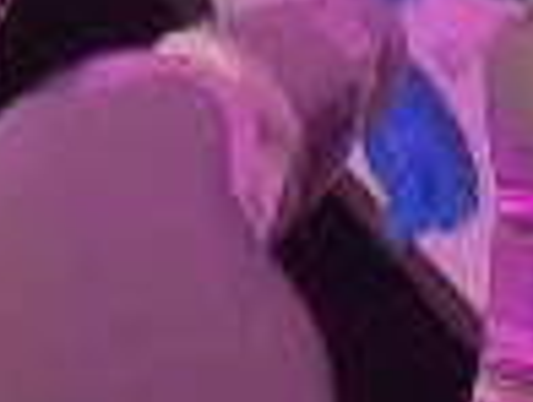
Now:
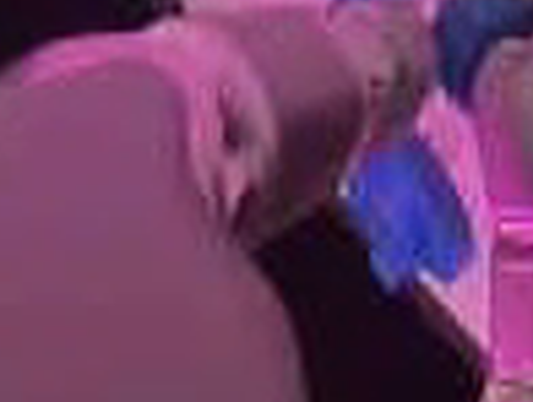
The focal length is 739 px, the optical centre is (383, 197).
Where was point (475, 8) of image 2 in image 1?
out of view
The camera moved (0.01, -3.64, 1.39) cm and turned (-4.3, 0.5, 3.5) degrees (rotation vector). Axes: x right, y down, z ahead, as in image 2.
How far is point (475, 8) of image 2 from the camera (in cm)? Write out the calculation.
Same point in image 1: out of view, so can't triangulate
Depth by eye ≈ 12.6 cm
